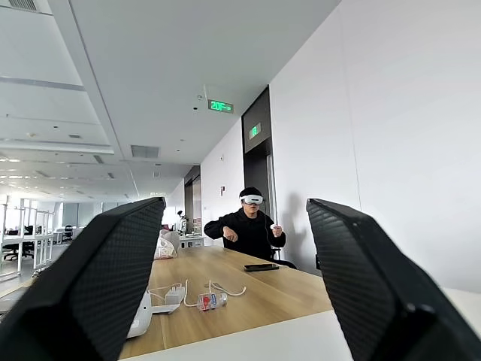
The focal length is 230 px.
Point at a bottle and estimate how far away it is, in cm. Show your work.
Location: (207, 301)
Opposite edges: (198, 301), (226, 301)
Size in pixels = 226 − 198 = 28 px
True size ≈ 7.9 cm
Distance = focal length × true size / size in pixels = 230 × 7.9 / 28 = 64.9 cm
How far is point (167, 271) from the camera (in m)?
1.032
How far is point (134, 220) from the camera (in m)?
0.075
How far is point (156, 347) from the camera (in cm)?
43.2
